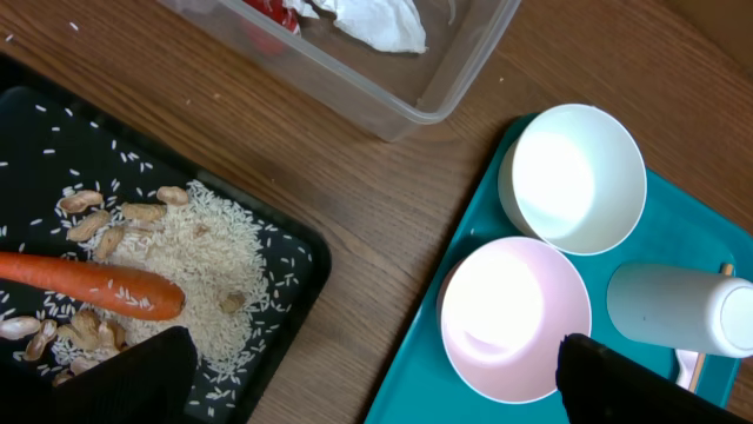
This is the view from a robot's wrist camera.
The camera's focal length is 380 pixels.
### In a straight line, how far is the food bowl at 573,169 from the fingertips? Tell me briefly.
I estimate 0.317 m.

### How far left or right of the fingertips is the pale pink-tinted bowl at 513,304? Tell me briefly.
Approximately 0.115 m right.

### whats the distance gripper tips -> the black tray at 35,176
Tell me briefly.
0.301 m, roughly.

### By how much should the gripper move forward to bring its tips level with the carrot? Tell me briefly.
Roughly 0.134 m ahead of the tips.

### Tell me whether the carrot is left or right of the end effector. Tell me briefly.
I'm going with left.

